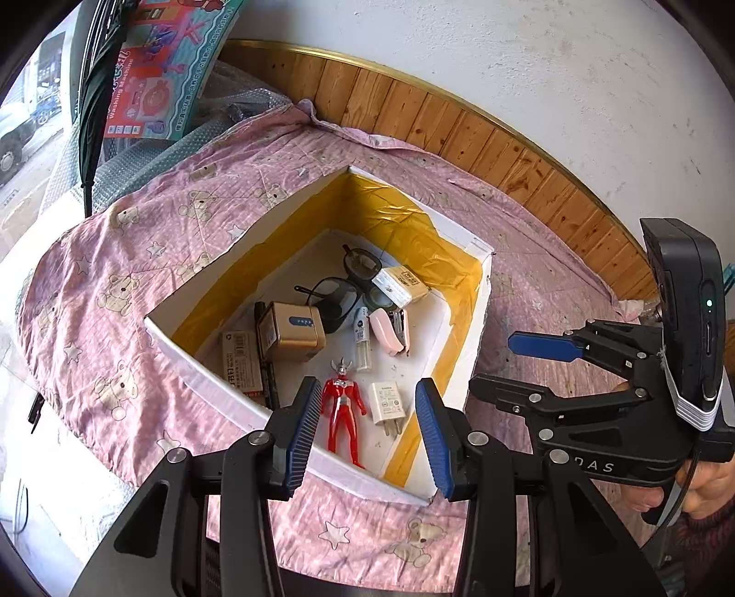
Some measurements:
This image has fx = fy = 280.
(1) How wide is the small carton seen at (399,283) where the fingers would close on it, in centimeters?
Solution: 5.7 centimeters.
